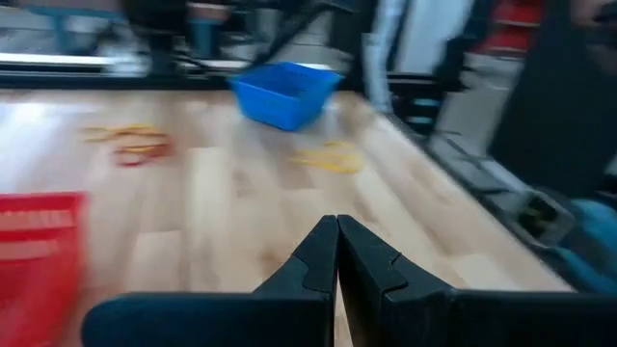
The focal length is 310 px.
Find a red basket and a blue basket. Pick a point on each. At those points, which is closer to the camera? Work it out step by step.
Red basket: at (41, 226), depth: about 21.6 cm
Blue basket: at (292, 101), depth: about 41.8 cm
Compare the depths: 21.6 < 41.8
Answer: red basket
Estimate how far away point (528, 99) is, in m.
1.897
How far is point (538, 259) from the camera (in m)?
0.297
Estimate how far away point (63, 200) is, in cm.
21.4
